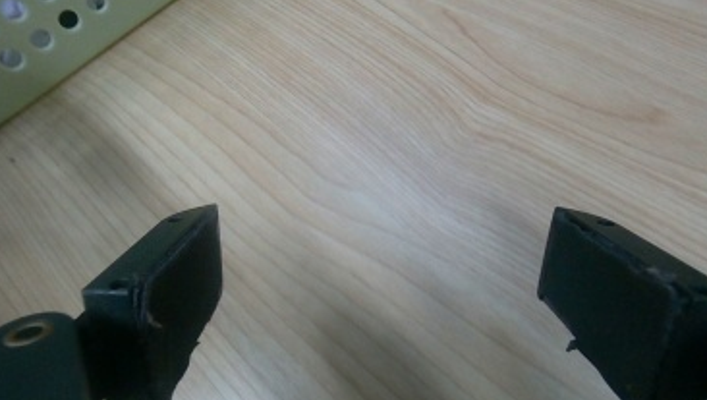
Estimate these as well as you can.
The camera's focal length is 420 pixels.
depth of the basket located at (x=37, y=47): 18.4 cm
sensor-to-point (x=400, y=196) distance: 15.2 cm
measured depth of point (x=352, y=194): 15.5 cm
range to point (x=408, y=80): 17.8 cm
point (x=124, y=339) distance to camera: 5.4 cm
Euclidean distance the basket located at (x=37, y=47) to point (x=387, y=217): 17.4 cm
